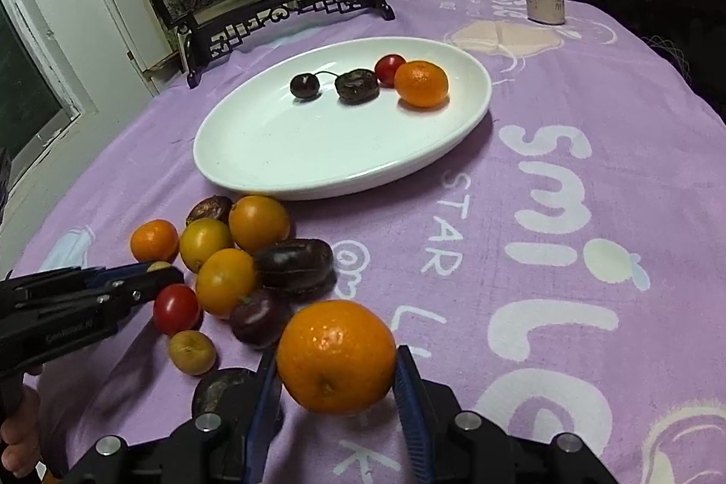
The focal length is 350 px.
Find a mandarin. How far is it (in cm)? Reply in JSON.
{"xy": [335, 357], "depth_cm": 10.1}
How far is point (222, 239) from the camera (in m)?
0.204
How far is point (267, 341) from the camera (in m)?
0.164
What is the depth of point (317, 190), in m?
0.193
